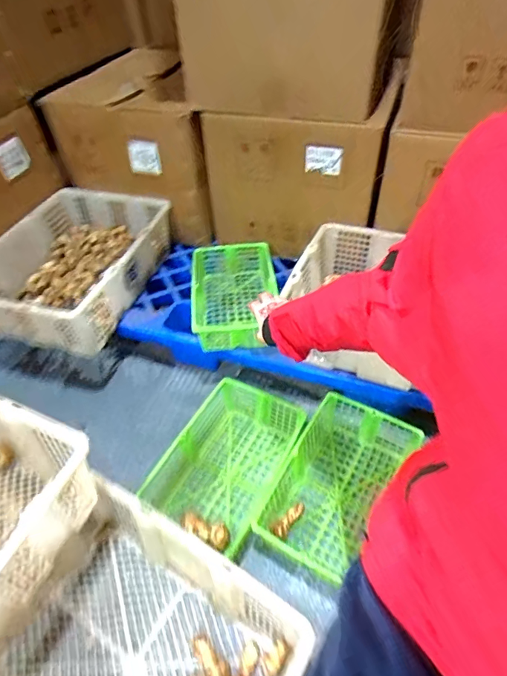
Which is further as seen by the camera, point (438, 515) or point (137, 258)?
point (137, 258)

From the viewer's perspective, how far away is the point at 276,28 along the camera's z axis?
2.986ft

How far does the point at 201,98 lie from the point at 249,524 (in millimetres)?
994

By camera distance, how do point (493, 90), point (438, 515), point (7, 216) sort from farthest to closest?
point (7, 216) → point (493, 90) → point (438, 515)

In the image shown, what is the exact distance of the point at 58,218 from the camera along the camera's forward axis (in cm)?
109.7

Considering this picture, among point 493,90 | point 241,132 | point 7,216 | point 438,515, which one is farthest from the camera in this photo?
point 7,216

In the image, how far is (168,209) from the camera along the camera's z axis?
1.081m

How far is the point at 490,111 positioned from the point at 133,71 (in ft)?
2.632

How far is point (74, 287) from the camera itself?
1.056 m

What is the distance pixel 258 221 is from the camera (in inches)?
43.67

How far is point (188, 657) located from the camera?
0.687 meters

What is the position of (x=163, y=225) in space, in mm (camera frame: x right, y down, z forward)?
(-233, -291, 1096)

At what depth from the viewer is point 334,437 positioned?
954 millimetres

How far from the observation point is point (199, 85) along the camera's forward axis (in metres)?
1.035

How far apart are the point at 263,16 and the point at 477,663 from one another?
1.055 metres

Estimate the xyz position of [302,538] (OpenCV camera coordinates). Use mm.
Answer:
(94, 383, 807)

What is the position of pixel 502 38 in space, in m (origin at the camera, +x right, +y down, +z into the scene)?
(0.425, -0.512, 0.725)

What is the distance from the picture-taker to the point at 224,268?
113.1 cm

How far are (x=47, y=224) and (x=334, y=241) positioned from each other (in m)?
0.725

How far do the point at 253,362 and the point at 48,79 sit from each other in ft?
3.380

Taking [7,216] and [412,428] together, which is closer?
[412,428]

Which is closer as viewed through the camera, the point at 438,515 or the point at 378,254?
the point at 438,515

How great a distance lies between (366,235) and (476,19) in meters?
0.432
